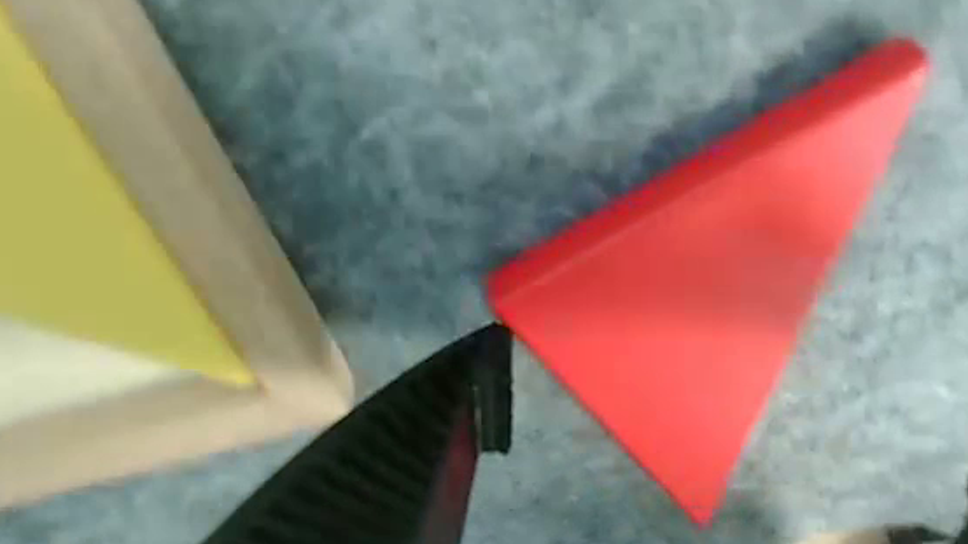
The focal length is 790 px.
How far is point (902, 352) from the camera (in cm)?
13.7
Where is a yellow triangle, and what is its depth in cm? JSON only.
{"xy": [76, 263], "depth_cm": 10.1}
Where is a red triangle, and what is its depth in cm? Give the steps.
Pixel: (667, 305)
Opposite edges: (590, 408), (918, 94)
Span in the image = √((918 − 590)² + (408 − 94)²) = 454 px
Physical span ≈ 6.6 cm
Depth = focal length × physical span ÷ span in the image = 790 × 6.6 ÷ 454 = 11.5 cm
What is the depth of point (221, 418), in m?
0.120
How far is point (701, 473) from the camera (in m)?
0.140
